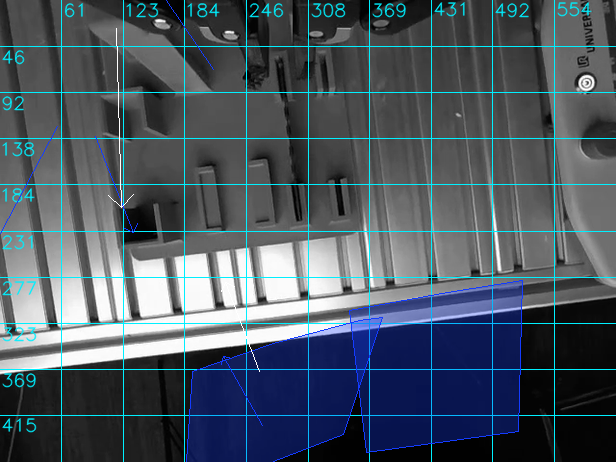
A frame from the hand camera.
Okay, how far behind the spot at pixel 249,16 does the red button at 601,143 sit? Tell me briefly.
Just about 177 millimetres.
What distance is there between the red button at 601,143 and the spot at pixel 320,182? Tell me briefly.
I'd say 221 millimetres.
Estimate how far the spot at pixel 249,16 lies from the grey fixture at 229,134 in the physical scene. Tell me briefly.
It's about 231 millimetres.
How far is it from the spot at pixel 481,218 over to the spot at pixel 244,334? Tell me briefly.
242 millimetres or so.
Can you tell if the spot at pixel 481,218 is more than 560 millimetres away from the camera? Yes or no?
no
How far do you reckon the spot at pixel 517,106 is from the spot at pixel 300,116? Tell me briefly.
About 195 millimetres, straight-line.
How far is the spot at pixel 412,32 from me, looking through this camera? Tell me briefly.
It's 339 millimetres away.
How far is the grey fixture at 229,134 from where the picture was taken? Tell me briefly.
338 millimetres or so.
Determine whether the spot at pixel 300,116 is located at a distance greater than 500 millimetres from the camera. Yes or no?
no
